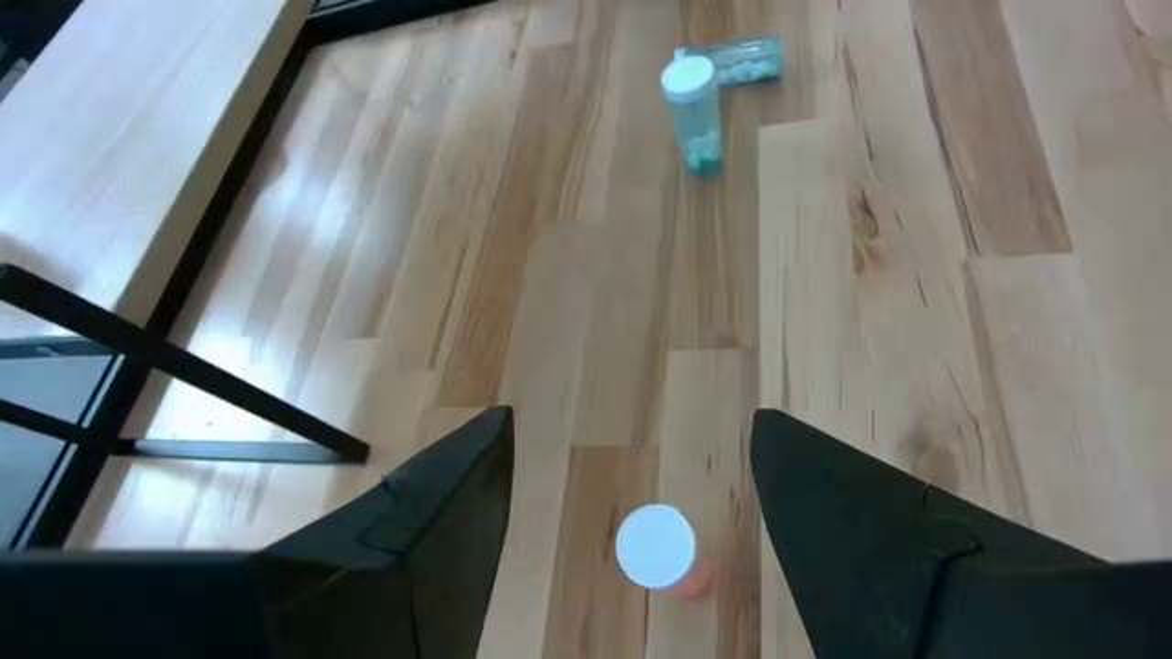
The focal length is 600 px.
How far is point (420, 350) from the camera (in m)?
0.344
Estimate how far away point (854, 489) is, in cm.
7.4
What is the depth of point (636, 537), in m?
0.195
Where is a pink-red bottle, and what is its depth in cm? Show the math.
Position in the image: (654, 551)
Endpoints: (628, 576), (696, 539)
Span in pixels = √((696 − 628)² + (576 − 539)²) = 77 px
Physical span ≈ 2.5 cm
Distance = focal length × physical span ÷ span in pixels = 600 × 2.5 ÷ 77 = 19.5 cm
